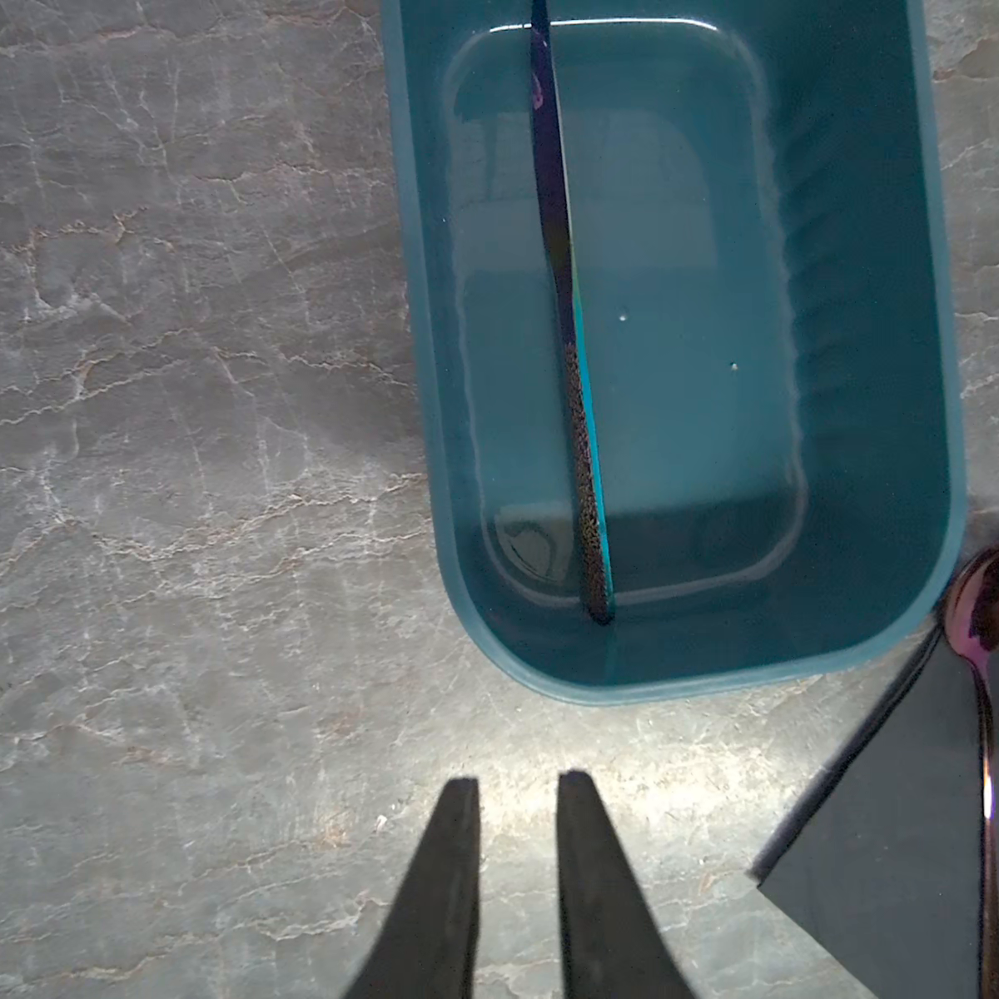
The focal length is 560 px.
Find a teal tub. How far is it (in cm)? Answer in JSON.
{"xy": [750, 133], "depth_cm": 23.0}
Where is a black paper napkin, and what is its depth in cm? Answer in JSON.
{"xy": [867, 865], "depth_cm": 24.1}
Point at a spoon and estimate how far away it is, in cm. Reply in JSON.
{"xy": [994, 584], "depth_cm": 22.6}
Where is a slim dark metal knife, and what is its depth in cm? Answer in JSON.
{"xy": [544, 95], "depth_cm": 22.1}
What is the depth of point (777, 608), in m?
0.207
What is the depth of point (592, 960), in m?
0.060
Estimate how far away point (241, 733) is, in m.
0.217
